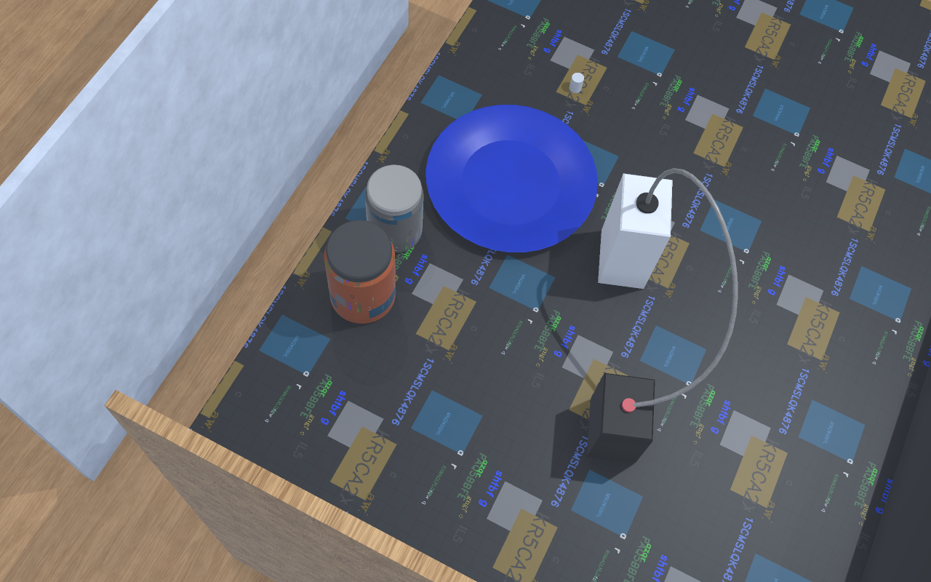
(1) How far is the plate at [511, 178] from where the picture was taken in meters?
Solution: 1.46 meters
(2) How far is the cylinder at [576, 82] from where the picture was taken in meters?
Solution: 1.51 meters
(3) How far is the jar at [361, 271] from where the picture was taken in meters?
Solution: 1.22 meters
(4) How far is the spot at [458, 158] from where the picture was taken in meters?
Solution: 1.46 meters
(5) How far is the spot at [365, 564] from where the picture was taken in meters?
Solution: 1.10 meters
